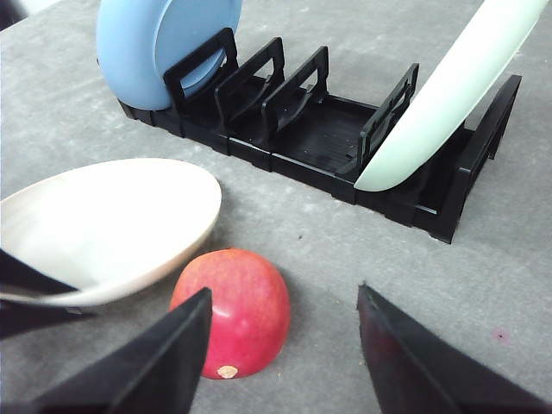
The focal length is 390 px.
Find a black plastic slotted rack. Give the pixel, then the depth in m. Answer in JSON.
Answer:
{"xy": [302, 129], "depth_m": 0.411}

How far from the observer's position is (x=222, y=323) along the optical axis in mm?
222

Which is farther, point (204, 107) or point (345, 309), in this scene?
point (204, 107)

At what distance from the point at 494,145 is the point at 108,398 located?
364 mm

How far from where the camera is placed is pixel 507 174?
1.130ft

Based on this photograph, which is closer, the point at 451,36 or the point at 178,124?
the point at 178,124

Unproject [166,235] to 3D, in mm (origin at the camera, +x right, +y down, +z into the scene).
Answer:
(-102, 26, 342)

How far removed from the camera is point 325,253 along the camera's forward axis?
12.56 inches

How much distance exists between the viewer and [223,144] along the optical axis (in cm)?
40.8

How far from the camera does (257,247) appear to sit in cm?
33.3

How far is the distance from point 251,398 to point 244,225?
14.5cm

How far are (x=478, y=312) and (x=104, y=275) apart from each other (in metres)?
0.283

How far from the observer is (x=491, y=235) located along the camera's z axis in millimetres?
308

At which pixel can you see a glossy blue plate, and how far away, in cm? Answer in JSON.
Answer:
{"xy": [159, 47], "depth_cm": 36.6}

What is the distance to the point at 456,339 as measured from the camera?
0.855 ft

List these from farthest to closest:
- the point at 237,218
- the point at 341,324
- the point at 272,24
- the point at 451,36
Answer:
the point at 272,24
the point at 451,36
the point at 237,218
the point at 341,324

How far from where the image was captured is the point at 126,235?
1.145 ft

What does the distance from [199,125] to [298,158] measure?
118 millimetres

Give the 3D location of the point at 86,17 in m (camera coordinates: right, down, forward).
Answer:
(-0.367, -0.351, 0.731)
